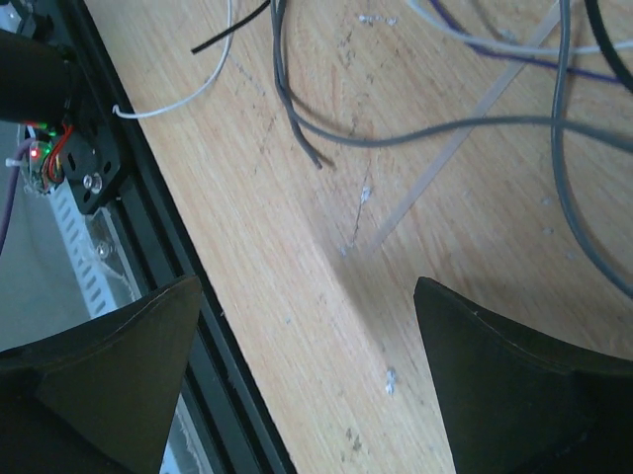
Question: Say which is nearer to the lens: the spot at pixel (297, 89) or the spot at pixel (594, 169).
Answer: the spot at pixel (594, 169)

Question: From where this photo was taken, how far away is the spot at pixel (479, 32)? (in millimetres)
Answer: 150 millimeters

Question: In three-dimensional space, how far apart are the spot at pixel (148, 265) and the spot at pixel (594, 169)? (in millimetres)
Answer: 257 millimeters

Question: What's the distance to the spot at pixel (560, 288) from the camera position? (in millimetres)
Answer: 139 millimeters

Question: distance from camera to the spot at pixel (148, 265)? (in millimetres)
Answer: 269 millimeters

